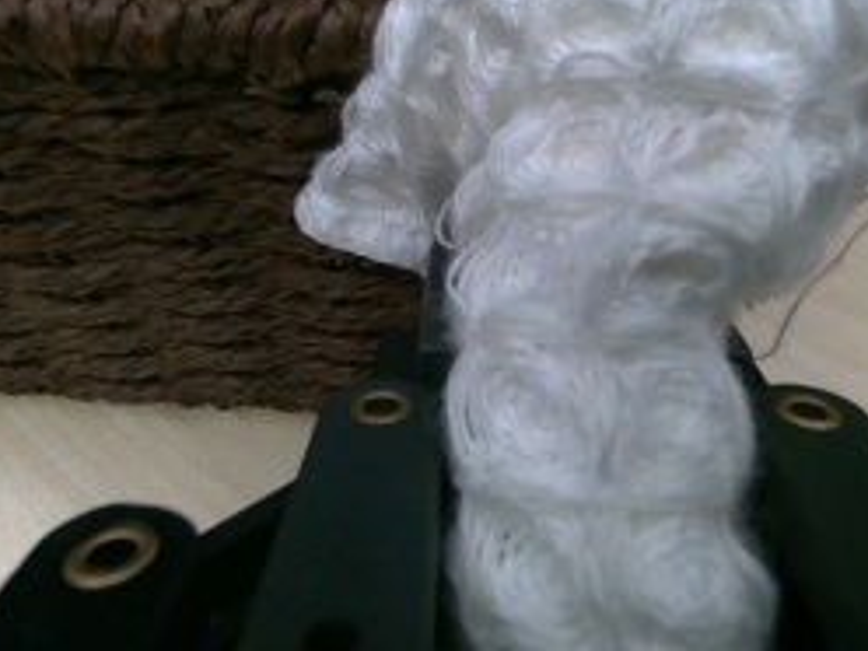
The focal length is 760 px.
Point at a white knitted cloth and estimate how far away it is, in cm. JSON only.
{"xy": [631, 103], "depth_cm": 6.6}
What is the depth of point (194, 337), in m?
0.153
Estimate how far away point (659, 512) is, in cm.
6.4
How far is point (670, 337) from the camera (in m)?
0.068
